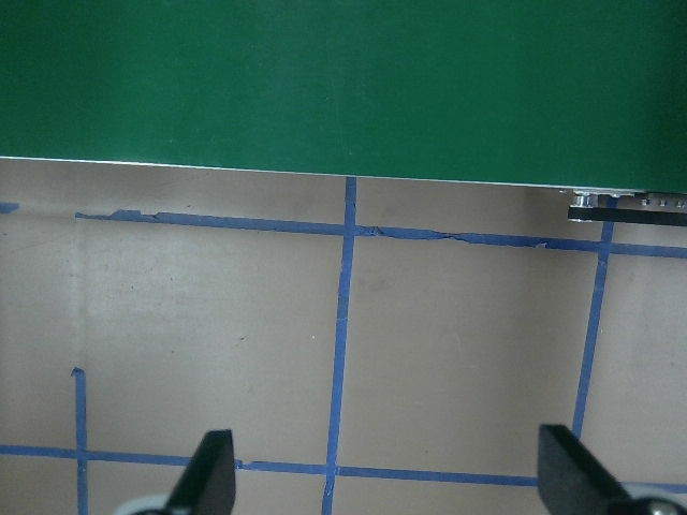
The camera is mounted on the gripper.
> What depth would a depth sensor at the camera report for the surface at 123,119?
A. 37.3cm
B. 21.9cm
A
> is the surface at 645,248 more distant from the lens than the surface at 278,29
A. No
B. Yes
B
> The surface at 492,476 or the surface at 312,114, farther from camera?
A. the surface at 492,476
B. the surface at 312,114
A
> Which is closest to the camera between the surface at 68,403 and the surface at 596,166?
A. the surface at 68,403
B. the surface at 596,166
B
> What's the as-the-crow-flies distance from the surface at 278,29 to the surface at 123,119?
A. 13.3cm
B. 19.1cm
A
